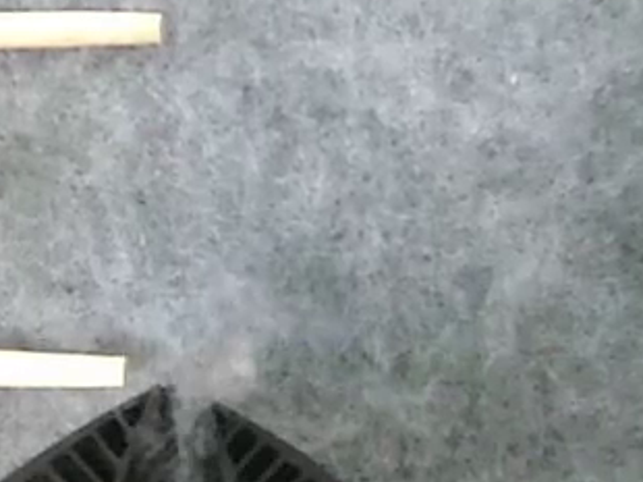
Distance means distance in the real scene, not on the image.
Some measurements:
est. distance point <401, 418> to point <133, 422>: 3.8 cm
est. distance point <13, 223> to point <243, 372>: 4.2 cm
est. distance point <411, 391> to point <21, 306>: 6.0 cm
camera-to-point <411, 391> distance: 13.4 cm
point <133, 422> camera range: 12.1 cm
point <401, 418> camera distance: 13.4 cm
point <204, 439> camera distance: 13.3 cm
